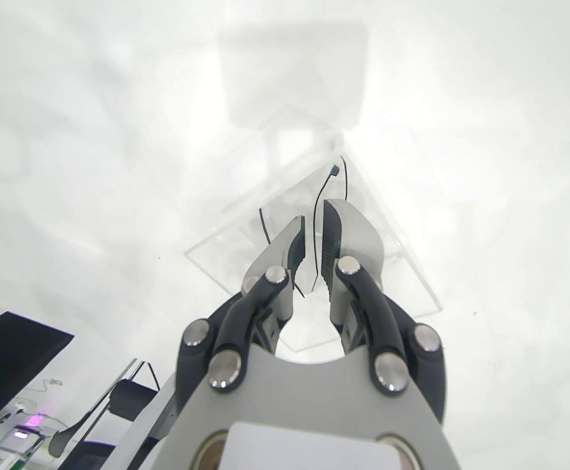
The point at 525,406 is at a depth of 198 millimeters.
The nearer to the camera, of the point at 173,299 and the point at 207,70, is the point at 207,70.
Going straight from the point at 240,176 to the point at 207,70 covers 53 millimeters.
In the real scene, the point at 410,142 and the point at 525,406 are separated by 288 millimeters, point to point.
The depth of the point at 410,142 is 98 millimeters.
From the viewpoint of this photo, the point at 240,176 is 129 millimeters away.
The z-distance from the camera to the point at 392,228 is 126 millimeters.
